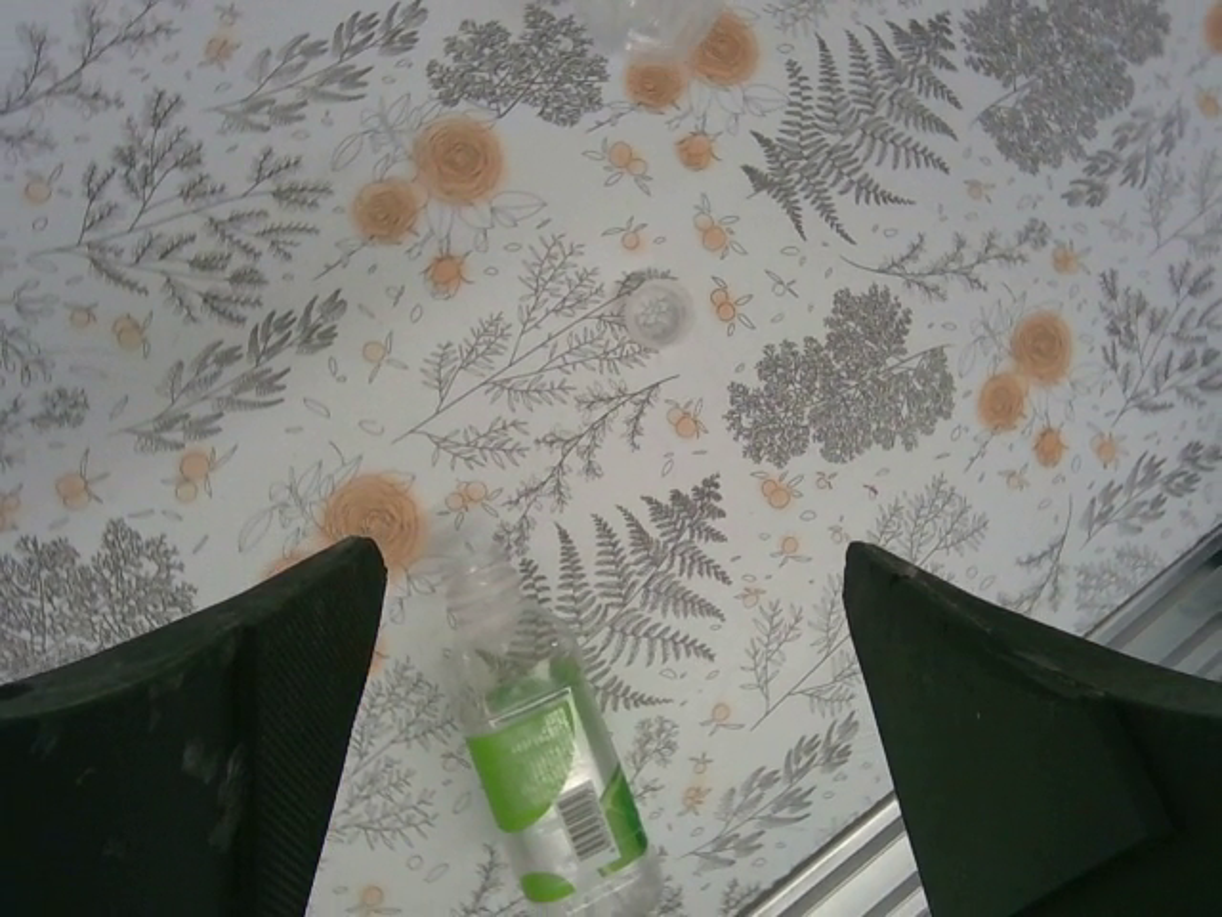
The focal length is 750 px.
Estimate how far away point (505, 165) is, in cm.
35.1
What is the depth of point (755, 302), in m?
0.376
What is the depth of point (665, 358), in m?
0.365
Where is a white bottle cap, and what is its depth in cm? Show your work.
Pixel: (659, 304)
Edge pixels: (623, 314), (692, 314)
Apparent size = 692 − 623 = 69 px
True size ≈ 3.5 cm
Distance = focal length × true size ÷ apparent size = 750 × 3.5 ÷ 69 = 38.0 cm
